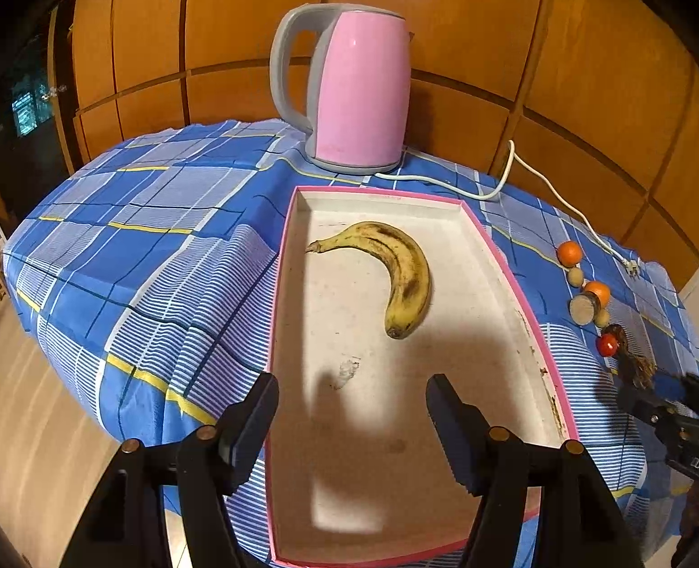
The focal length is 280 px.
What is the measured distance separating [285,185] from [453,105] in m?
0.356

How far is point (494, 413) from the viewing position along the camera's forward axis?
155 millimetres

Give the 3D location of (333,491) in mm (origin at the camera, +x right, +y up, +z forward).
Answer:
(-9, -110, 117)

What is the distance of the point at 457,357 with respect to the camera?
0.183 meters

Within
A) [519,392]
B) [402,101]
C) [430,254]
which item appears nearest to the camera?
[519,392]

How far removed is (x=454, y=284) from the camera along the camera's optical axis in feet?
0.765

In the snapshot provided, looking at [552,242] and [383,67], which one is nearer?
[383,67]

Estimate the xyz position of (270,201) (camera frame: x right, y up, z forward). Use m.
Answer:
(-0.080, 0.085, 0.267)

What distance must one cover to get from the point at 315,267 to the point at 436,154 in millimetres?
405

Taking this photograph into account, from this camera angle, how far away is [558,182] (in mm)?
419

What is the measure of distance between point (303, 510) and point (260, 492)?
0.99 inches

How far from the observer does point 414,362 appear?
17.8 centimetres

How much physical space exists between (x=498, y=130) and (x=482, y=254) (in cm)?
33.9

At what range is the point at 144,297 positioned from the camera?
0.622ft

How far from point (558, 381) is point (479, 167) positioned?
46.0 cm

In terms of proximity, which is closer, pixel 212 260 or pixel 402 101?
pixel 212 260

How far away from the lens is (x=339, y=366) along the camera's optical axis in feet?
0.560

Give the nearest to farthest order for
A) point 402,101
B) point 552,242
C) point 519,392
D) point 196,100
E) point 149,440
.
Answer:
point 149,440 → point 519,392 → point 402,101 → point 552,242 → point 196,100

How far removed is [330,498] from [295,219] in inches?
8.88

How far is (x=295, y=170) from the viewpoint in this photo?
0.345 metres

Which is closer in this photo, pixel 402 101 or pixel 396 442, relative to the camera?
pixel 396 442

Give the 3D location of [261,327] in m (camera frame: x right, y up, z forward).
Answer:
(-0.061, -0.030, 0.185)

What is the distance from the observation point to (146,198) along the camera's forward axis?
31.0cm
